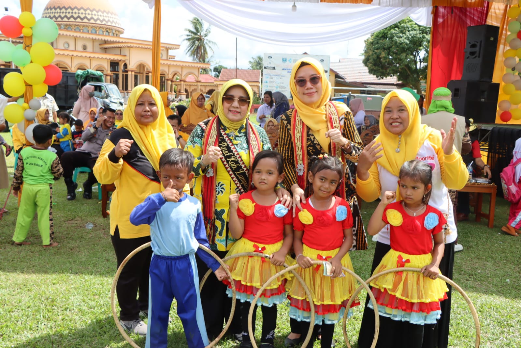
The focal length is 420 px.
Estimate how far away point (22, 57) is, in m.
6.133
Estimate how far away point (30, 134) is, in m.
6.109
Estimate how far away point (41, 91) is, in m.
6.395
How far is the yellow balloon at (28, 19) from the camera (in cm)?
609.0
